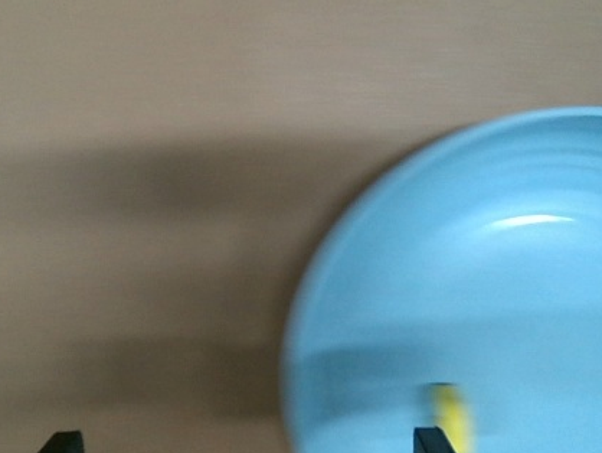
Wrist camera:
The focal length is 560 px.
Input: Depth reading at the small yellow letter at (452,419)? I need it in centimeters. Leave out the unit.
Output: 21.6
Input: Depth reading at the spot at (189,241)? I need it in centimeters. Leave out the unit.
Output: 22.1
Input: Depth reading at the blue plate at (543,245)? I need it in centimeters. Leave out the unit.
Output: 20.8
